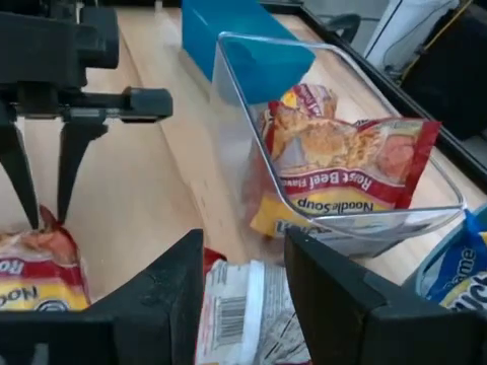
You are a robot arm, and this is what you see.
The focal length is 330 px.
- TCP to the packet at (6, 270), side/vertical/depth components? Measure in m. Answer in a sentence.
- 0.129 m left, 0.053 m down and 0.059 m forward to get there.
